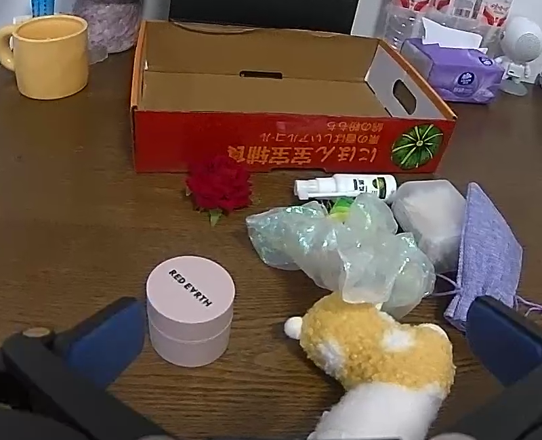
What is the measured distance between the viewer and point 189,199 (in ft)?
1.490

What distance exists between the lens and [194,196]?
1.499 feet

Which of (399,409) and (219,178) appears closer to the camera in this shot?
(399,409)

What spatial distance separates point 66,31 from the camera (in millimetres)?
574

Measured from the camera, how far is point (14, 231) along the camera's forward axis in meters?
0.389

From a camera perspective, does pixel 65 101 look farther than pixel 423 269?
Yes

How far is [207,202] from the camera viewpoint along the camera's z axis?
433 millimetres

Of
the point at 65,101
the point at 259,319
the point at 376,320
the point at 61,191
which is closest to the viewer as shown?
the point at 376,320

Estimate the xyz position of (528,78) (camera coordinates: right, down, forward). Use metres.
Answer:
(0.496, -0.268, 0.862)

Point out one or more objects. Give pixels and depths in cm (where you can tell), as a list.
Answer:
- open red cardboard box [291, 146]: 48.3 cm
- white spray bottle [344, 186]
- yellow-and-white plush toy [375, 365]: 28.6 cm
- pink round jar [192, 309]: 29.8 cm
- crumpled clear-green bag [344, 248]
- yellow mug [49, 55]: 51.8 cm

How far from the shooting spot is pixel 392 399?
0.266 meters

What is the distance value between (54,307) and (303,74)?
18.65 inches

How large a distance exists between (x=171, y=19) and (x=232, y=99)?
0.148m

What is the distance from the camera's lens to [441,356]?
0.935ft

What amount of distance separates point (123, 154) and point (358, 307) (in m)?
0.297

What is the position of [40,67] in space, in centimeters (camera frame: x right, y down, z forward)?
(-27.0, -17.0, 52.4)

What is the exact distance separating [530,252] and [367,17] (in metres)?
0.494

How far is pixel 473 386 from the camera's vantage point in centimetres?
33.5
